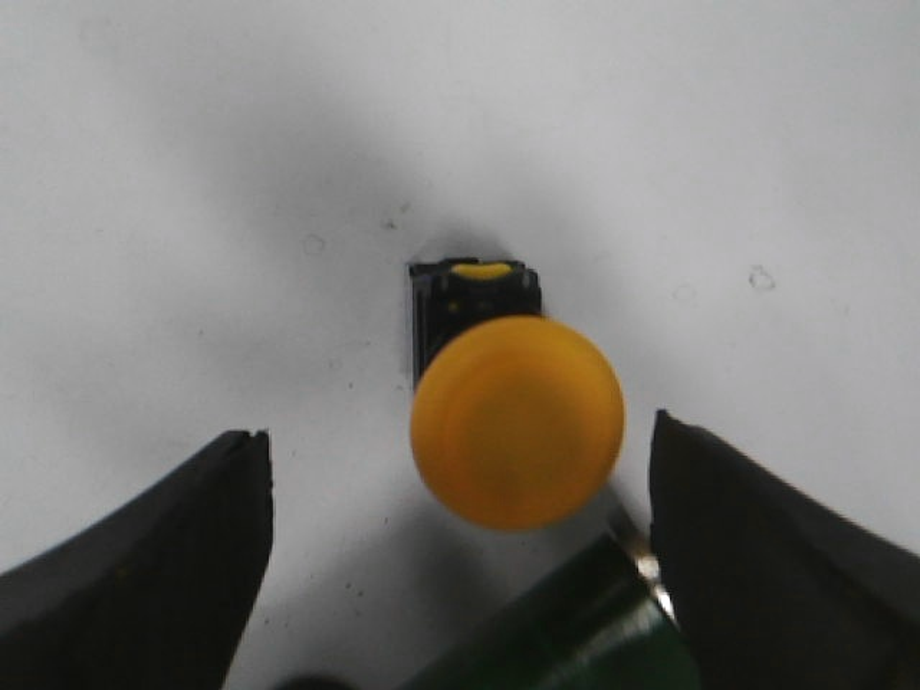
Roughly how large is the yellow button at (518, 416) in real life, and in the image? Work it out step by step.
Physical size ~ 3.8 cm
Edges: (518, 316), (518, 528)
Size in pixels = 528 - 316 = 212 px
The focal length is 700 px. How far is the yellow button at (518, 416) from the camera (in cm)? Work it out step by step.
Depth = focal length * physical size / size in pixels = 700 * 3.8 / 212 = 12.5 cm
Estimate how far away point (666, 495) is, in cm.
11.7
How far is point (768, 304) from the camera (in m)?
0.210
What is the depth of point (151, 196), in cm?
17.5
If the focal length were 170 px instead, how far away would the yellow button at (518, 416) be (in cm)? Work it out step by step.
Depth = focal length * physical size / size in pixels = 170 * 3.8 / 212 = 3.0 cm
